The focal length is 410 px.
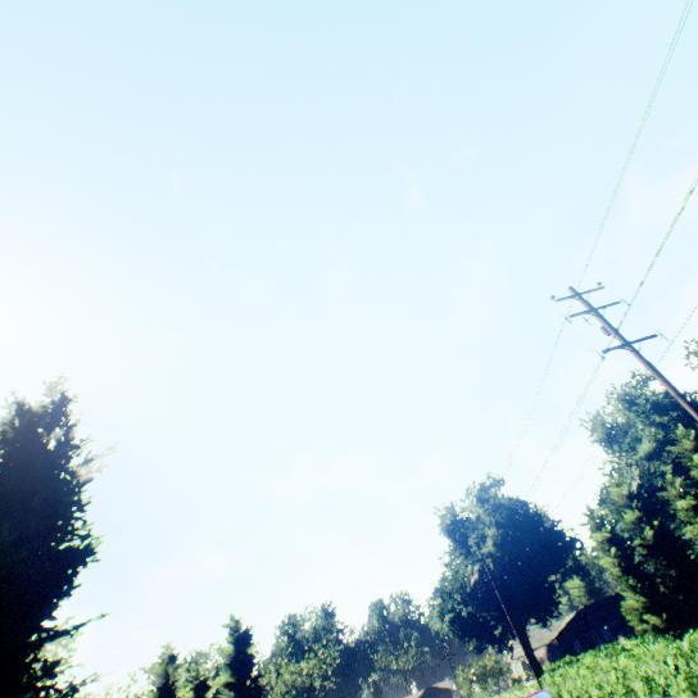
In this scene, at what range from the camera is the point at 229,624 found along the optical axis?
152ft

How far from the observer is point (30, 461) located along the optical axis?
8.59 meters

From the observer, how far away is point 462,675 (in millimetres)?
78486

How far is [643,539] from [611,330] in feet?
122

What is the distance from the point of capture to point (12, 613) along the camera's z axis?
735cm

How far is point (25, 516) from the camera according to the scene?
27.3 ft

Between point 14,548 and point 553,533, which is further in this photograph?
point 553,533

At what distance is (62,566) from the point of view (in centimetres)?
763

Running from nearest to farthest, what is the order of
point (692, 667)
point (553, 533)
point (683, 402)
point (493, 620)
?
point (683, 402) < point (692, 667) < point (493, 620) < point (553, 533)

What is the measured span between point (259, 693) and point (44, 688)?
155ft

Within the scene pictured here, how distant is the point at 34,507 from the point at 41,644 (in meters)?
2.41

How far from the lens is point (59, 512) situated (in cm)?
821

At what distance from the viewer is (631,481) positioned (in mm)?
51398

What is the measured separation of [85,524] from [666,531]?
154 feet

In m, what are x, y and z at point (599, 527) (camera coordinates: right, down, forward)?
(24.77, 17.44, 39.54)

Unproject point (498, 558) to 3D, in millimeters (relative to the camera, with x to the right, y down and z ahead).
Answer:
(18145, 24963, 49036)

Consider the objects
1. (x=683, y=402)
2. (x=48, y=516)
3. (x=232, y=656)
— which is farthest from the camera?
(x=232, y=656)

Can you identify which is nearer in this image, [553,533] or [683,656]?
[683,656]

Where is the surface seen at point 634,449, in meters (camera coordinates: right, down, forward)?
(40.14, 13.96, 55.77)

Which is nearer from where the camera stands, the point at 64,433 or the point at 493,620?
the point at 64,433

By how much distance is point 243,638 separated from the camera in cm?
4473

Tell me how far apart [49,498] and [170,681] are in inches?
3620

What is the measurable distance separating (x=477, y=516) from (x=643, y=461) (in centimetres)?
2247
